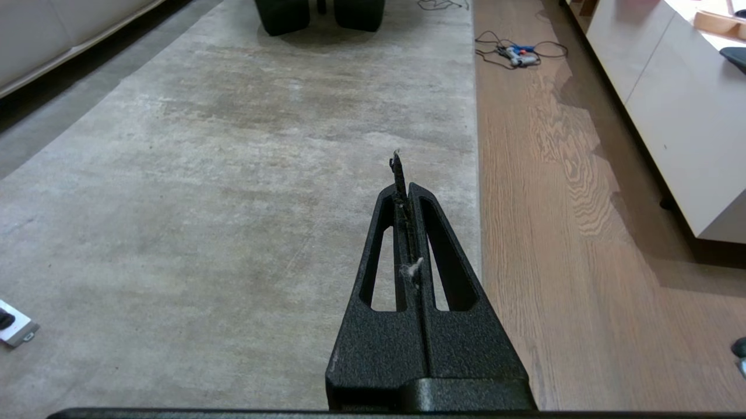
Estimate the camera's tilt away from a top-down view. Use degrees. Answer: 43 degrees
